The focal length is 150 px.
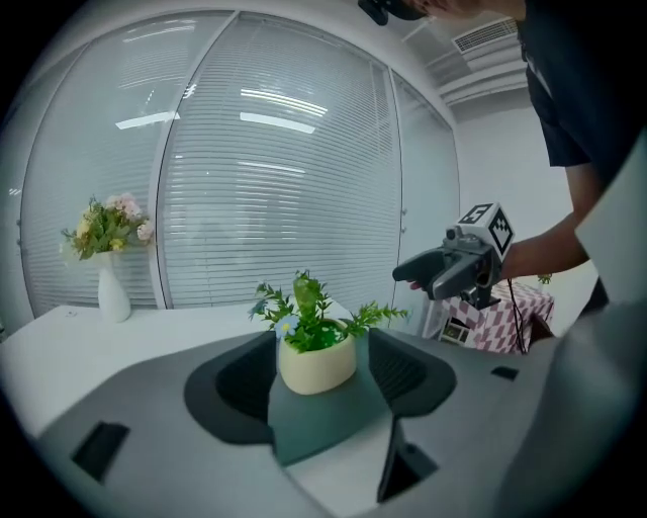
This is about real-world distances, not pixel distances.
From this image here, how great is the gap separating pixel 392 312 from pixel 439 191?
1.197 m

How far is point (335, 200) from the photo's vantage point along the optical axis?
55.6 cm

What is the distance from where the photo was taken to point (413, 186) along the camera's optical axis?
2.501ft

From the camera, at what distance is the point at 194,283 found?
39.2cm

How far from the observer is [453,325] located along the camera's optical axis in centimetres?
131.7

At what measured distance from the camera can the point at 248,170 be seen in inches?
16.20

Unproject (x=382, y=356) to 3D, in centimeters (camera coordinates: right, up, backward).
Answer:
(3.3, -5.5, -7.4)

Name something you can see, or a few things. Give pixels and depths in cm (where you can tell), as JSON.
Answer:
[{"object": "tray", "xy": [325, 419]}, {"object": "pot", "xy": [315, 365], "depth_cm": 16.2}]

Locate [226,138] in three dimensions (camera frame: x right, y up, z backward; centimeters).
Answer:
(-30.5, 38.1, -35.7)

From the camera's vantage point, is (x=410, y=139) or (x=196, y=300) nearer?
(x=196, y=300)

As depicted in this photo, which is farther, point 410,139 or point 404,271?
point 410,139

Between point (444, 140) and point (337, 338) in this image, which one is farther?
point (444, 140)

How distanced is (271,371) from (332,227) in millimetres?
530

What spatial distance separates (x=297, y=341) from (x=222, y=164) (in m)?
0.520

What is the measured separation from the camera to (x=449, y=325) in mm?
1342

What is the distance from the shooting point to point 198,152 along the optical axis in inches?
12.96

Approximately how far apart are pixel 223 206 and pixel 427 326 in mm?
1498

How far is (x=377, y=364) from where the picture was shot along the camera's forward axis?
7.9 cm
